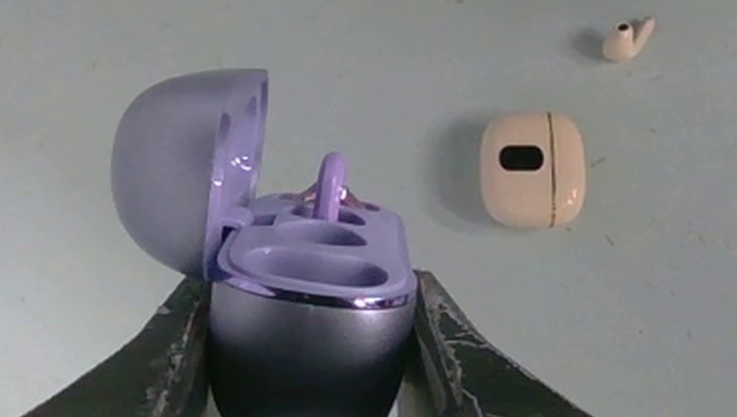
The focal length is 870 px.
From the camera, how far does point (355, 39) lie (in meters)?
0.43

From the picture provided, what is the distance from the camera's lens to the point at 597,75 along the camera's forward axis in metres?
0.42

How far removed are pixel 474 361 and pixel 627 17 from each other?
0.37 m

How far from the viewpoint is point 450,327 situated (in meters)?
0.11

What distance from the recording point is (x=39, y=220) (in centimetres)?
40.3

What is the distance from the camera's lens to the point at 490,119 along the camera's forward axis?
0.41 m

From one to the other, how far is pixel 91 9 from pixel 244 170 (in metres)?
0.34

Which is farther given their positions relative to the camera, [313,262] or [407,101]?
[407,101]

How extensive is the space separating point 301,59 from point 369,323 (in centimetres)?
33.0

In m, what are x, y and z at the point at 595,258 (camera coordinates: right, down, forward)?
(0.099, 0.022, 0.387)

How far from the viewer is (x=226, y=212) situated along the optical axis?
0.13m

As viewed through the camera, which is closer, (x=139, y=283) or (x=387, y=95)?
(x=139, y=283)

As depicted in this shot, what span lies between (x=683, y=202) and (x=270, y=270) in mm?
317

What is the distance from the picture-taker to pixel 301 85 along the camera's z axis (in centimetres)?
42.4

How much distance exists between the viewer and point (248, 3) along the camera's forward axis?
0.44 metres

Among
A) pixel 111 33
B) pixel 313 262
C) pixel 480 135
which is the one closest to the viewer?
pixel 313 262

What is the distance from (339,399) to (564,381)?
295 millimetres

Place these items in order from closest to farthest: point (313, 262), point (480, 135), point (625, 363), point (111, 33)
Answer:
point (313, 262) → point (625, 363) → point (480, 135) → point (111, 33)

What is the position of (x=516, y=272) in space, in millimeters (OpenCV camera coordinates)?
(65, 28, 386)

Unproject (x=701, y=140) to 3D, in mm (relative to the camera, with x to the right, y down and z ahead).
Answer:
(153, -32, 406)

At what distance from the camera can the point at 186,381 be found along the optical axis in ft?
0.33

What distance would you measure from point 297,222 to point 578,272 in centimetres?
27.3

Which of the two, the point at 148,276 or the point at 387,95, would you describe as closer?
the point at 148,276
